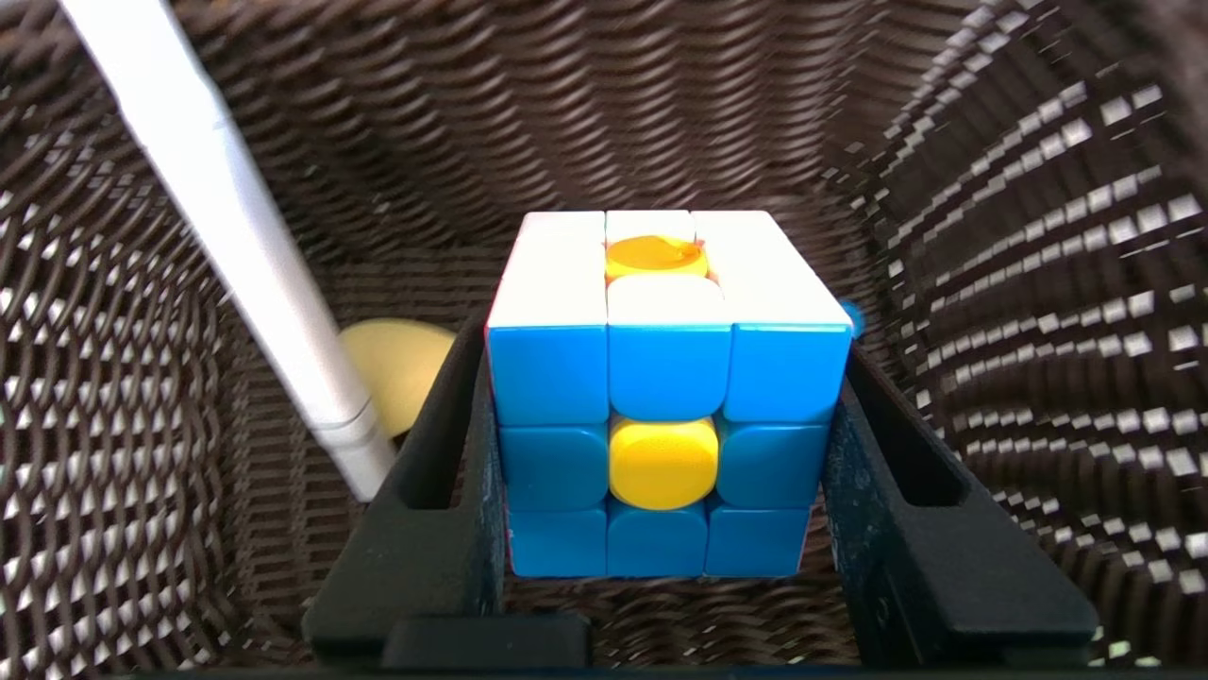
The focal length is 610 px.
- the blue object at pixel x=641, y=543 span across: 0.020 m.
